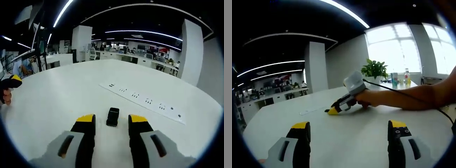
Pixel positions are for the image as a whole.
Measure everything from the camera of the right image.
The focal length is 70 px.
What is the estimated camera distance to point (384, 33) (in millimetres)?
1758

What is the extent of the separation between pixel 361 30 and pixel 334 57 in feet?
5.71

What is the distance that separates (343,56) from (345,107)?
3030 mm

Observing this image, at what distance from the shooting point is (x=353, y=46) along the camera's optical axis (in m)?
2.56

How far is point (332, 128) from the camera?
0.20m

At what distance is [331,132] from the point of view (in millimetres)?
174

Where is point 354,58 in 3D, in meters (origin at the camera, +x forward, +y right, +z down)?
(2.635, 0.258, -1.129)

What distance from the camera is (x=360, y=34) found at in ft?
7.46

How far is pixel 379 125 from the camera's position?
0.599 ft

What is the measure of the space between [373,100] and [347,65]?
280.6cm

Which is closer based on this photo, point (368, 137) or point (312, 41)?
point (368, 137)

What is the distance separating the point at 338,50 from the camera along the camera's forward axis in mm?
3058

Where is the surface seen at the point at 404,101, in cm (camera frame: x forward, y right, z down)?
(21.0, 20.7, 4.9)

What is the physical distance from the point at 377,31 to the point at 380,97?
2.77 meters

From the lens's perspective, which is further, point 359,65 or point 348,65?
point 348,65

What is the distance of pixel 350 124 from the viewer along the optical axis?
21.3 cm

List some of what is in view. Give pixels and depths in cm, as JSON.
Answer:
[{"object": "potted plant", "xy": [374, 68], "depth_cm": 85.4}]

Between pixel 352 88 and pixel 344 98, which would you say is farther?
pixel 344 98
